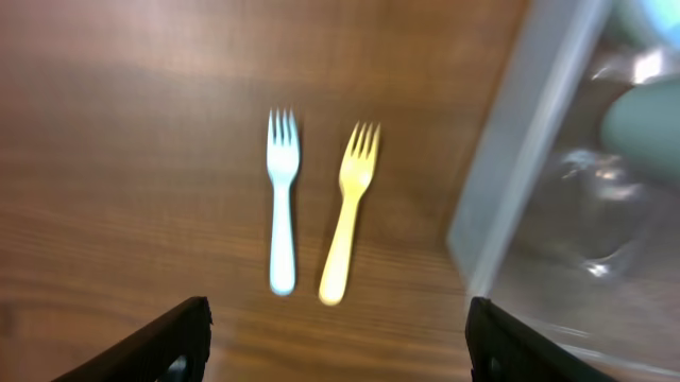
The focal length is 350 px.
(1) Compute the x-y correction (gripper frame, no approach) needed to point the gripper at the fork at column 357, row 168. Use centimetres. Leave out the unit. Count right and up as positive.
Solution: +1.3, -3.2
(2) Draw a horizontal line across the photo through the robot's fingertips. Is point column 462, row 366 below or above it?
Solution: below
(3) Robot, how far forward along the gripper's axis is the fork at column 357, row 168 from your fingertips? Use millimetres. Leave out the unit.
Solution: 184
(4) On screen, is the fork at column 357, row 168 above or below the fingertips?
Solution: above
